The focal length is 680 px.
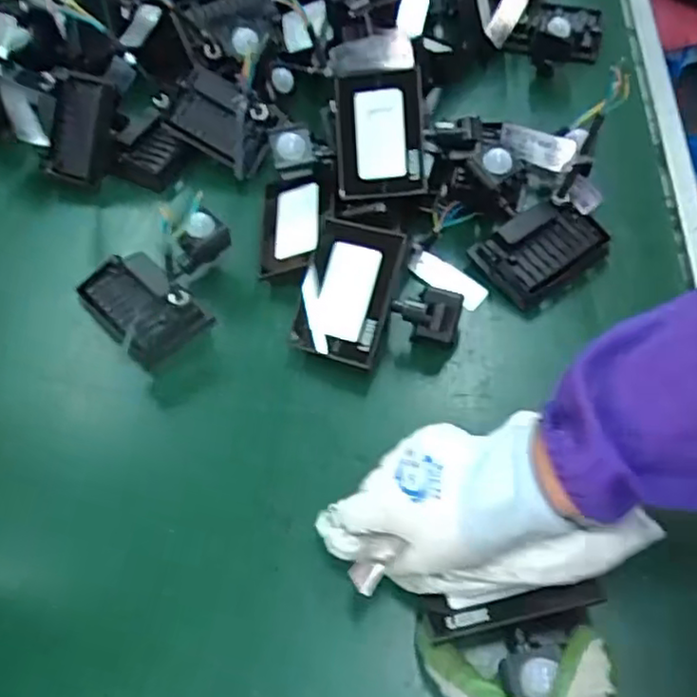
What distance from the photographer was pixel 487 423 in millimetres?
534

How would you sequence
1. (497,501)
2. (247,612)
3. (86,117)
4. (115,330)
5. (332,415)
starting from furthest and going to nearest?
(86,117) → (115,330) → (332,415) → (247,612) → (497,501)

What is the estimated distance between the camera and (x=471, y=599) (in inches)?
16.78

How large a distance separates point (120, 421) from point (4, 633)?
0.567ft

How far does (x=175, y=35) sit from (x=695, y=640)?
728 mm

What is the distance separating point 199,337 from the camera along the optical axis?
0.60 metres

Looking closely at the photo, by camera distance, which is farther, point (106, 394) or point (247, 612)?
point (106, 394)

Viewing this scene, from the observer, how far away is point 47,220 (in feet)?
2.33

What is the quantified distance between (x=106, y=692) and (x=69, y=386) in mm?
263

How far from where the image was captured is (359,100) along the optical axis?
59.6 cm

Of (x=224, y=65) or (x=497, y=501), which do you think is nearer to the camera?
(x=497, y=501)

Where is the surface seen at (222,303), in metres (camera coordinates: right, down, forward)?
(-0.114, -0.041, 0.615)

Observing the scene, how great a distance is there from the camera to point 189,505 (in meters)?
0.51

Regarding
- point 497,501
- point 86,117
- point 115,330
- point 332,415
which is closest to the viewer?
point 497,501

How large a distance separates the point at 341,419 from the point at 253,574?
13.5cm

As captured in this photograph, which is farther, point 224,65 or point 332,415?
point 224,65

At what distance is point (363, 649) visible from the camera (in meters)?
0.45

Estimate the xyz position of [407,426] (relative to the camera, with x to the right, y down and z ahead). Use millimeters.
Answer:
(47, 62, 537)

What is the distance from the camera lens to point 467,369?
0.56 m

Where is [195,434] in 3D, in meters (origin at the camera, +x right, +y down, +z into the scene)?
(-0.122, 0.069, 0.542)

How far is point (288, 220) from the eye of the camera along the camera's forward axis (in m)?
0.62

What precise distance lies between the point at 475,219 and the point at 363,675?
41.2 cm

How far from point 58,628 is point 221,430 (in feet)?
0.58
